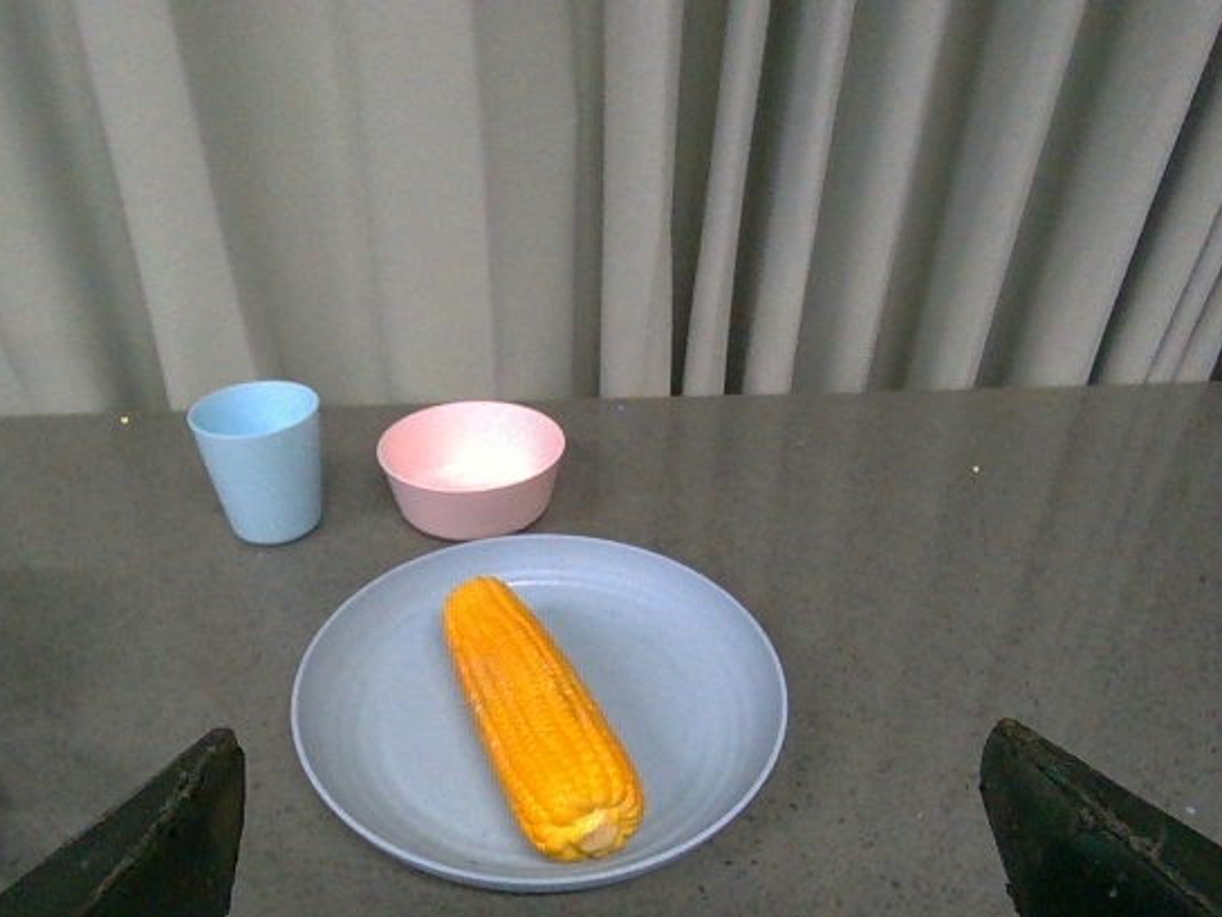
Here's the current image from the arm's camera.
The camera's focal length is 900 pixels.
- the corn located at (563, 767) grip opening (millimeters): 49
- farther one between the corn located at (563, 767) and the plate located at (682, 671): plate
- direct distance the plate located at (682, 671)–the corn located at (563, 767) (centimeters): 11.8
